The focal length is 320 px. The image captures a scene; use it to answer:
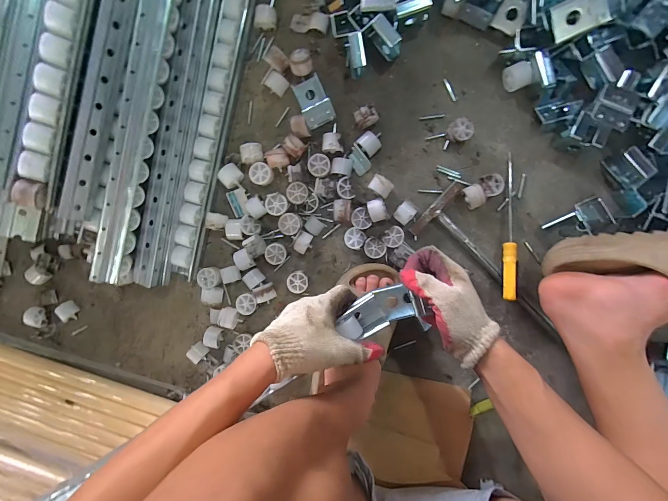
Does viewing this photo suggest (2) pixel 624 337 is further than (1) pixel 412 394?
No

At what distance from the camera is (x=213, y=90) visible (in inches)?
19.77

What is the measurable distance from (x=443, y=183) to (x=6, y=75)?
60.2cm

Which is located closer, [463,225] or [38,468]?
[463,225]

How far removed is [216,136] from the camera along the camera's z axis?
19.57 inches

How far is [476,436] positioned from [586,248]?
33.8cm

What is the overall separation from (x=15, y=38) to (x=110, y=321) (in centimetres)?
44.1

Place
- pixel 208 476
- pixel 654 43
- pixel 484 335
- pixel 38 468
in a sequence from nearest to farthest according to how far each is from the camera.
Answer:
pixel 208 476, pixel 484 335, pixel 654 43, pixel 38 468

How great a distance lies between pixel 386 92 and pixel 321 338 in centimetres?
39.7

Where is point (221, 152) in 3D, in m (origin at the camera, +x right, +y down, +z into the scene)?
(-0.187, -0.161, 0.523)

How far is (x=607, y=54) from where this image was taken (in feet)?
1.426

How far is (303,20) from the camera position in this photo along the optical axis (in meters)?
0.499

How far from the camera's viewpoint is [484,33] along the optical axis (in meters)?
0.483

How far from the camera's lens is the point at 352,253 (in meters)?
0.529

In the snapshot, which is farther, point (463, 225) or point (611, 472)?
point (463, 225)

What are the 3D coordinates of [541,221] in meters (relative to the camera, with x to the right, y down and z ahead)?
(0.325, -0.045, 0.493)

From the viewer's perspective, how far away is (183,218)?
1.670 ft

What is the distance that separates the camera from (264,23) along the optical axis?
0.497 metres

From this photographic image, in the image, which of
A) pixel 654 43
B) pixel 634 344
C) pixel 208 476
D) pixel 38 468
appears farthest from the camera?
pixel 38 468

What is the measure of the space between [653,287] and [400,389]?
370mm

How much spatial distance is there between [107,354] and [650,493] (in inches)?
30.11

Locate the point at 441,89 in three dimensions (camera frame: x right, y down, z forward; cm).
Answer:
(17.0, -25.5, 49.7)

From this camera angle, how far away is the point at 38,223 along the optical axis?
0.443 metres
